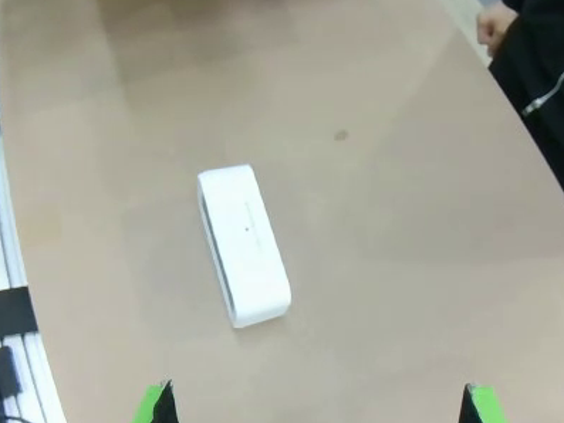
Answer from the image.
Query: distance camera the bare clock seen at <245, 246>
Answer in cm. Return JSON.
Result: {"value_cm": 41.8}
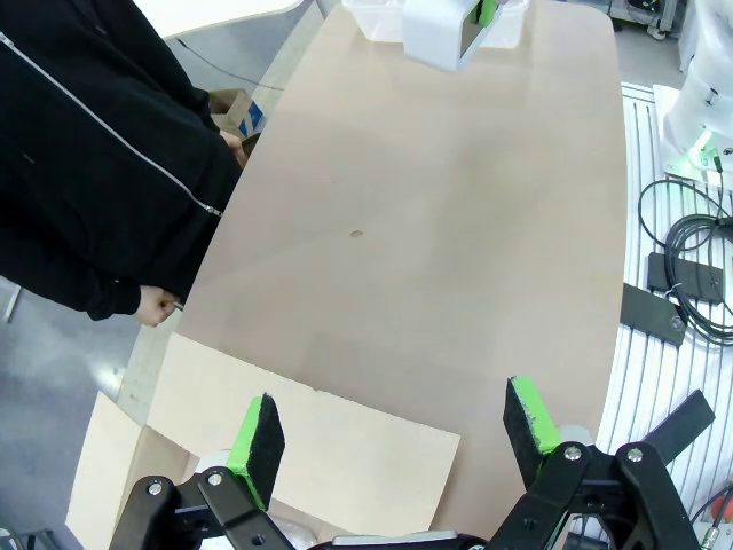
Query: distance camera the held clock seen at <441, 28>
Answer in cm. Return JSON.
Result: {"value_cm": 26.6}
